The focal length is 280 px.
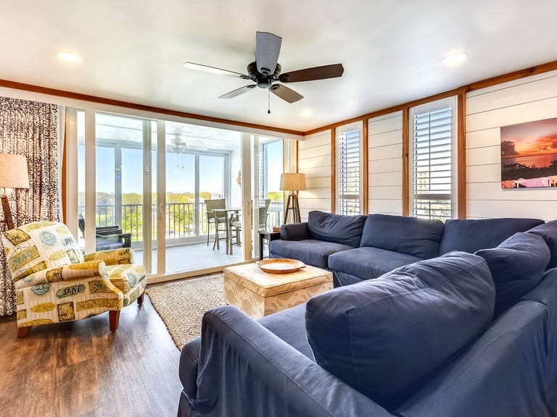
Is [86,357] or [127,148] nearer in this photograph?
[86,357]

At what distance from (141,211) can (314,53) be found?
2.98 metres

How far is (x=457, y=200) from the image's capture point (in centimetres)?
329

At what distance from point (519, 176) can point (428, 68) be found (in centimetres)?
141

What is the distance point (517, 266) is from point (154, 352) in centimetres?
236

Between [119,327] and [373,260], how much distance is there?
8.36 ft

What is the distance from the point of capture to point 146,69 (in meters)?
2.69

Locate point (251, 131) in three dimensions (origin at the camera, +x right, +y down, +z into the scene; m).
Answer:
(-0.45, -1.29, 4.70)

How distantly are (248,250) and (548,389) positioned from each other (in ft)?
13.2

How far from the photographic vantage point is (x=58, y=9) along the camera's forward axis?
1852 millimetres

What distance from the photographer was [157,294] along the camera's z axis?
3.44 metres

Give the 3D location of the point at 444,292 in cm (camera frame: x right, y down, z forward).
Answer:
(50, 25, 85)

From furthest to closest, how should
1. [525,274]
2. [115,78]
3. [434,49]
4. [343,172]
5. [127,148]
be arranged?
[343,172] → [127,148] → [115,78] → [434,49] → [525,274]

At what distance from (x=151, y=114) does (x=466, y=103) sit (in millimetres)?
3880

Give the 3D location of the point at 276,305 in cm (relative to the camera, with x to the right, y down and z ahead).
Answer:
(-1, 77, 225)

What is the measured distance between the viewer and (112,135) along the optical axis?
368 cm

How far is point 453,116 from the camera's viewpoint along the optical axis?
330 cm

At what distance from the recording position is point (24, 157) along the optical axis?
2.70 meters

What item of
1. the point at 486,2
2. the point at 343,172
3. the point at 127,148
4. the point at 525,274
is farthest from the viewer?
the point at 343,172

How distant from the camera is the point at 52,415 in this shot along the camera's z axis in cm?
156

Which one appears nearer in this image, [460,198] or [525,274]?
[525,274]

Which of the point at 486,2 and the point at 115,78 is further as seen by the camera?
the point at 115,78

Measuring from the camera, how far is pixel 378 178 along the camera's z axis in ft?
13.5
